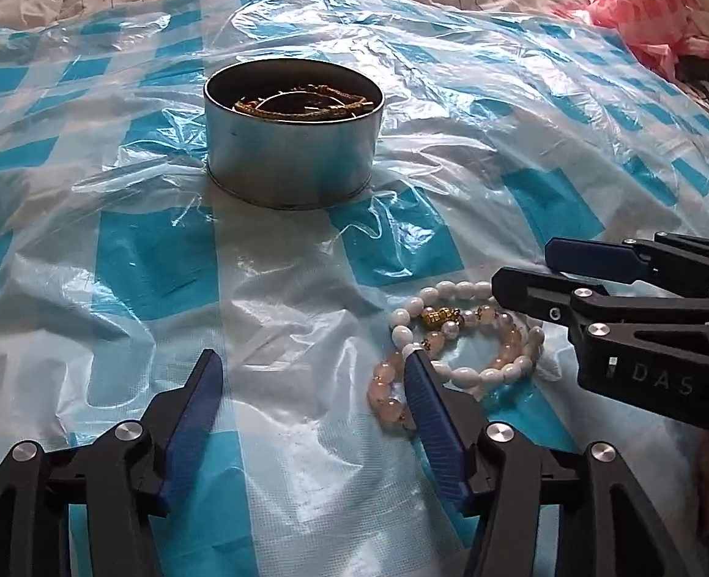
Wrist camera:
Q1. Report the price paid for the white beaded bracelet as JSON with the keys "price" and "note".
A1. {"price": null, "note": "The photo does not show what the bracelet cost."}

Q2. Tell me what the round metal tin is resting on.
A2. The tin is resting on a shiny blue and white checked plastic sheet.

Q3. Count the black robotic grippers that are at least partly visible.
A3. There are two black grippers in view.

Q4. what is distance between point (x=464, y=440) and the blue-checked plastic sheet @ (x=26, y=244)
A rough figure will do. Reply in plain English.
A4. Roughly 0.19 meters.

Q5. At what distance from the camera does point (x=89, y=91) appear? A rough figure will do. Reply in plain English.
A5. Its depth is about 0.24 meters.

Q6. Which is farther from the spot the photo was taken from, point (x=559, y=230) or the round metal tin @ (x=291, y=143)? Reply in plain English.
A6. Point (x=559, y=230) lies farther out.

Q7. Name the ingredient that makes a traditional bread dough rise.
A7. Yeast

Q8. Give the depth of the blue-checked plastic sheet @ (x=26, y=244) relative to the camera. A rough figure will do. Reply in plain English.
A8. It's roughly 0.12 meters from the lens.

